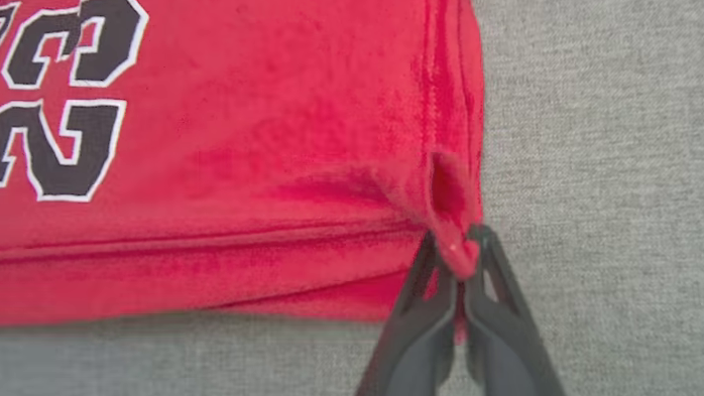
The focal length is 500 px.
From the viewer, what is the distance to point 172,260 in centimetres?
18.4

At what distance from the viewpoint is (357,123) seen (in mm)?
170

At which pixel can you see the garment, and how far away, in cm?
(130, 131), 21.3 cm

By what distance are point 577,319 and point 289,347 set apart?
0.303ft

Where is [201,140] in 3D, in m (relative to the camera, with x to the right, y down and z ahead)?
(-0.055, -0.022, 0.196)

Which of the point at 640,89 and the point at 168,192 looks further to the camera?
the point at 168,192

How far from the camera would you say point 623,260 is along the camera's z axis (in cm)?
13.1

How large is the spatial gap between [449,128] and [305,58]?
6.6 cm

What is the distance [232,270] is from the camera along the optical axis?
0.174 m

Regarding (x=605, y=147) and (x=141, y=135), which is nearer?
(x=605, y=147)

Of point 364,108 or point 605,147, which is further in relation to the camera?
point 364,108

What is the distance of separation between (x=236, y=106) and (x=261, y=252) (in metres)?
0.059

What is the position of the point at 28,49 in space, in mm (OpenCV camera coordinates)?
(-150, -70, 256)

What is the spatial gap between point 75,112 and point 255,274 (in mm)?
119

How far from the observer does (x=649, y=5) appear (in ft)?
0.470

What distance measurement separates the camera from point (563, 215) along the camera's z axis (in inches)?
5.53

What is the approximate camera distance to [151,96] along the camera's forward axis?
0.699 ft

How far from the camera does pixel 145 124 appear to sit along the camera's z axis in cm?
21.0
